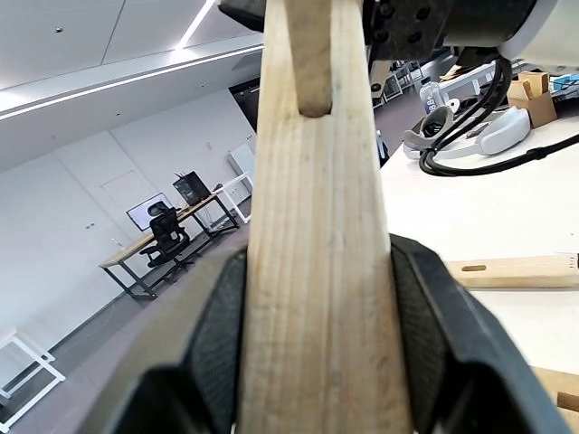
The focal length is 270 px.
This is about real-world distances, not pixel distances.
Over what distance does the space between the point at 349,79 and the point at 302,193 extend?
48 millimetres

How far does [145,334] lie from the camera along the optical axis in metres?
0.06

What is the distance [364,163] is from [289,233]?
33mm

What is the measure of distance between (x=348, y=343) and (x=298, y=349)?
0.043 feet

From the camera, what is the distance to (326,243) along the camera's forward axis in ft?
0.26

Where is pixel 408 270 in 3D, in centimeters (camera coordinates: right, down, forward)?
(2.8, 1.0, 6.8)

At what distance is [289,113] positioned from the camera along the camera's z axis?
0.09m

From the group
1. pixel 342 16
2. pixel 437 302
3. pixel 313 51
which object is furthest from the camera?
pixel 342 16

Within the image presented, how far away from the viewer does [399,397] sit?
65 mm

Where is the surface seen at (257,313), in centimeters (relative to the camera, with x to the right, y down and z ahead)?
(-1.1, 2.2, 7.3)

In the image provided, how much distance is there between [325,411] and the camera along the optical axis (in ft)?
0.21

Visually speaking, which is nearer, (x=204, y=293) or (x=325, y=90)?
(x=204, y=293)

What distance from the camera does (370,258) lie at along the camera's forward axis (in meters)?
0.08

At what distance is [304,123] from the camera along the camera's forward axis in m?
0.09

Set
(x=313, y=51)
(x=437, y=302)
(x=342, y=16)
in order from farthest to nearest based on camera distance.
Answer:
(x=342, y=16)
(x=313, y=51)
(x=437, y=302)

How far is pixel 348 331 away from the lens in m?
0.07

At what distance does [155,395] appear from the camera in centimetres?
5.0

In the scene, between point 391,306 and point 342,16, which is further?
point 342,16

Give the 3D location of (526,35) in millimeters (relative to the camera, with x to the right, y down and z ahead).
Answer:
(131, -112, 153)

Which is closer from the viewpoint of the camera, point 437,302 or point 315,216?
point 437,302
